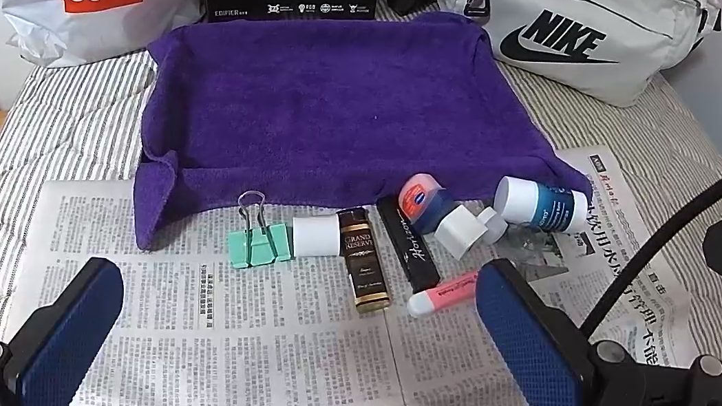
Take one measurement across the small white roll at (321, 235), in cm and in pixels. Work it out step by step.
Real size ≈ 3.1 cm
Edges: (292, 237), (338, 234)
Size in the image = √((338 - 292)² + (237 - 234)²) = 46 px
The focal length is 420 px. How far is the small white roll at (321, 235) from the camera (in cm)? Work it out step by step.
Distance = focal length × real size / size in the image = 420 × 3.1 / 46 = 28.3 cm
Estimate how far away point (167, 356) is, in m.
0.23
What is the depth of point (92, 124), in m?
0.38
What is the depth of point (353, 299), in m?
0.27
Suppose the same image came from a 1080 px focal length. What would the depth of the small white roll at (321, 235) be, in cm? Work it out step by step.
Distance = focal length × real size / size in the image = 1080 × 3.1 / 46 = 72.8 cm
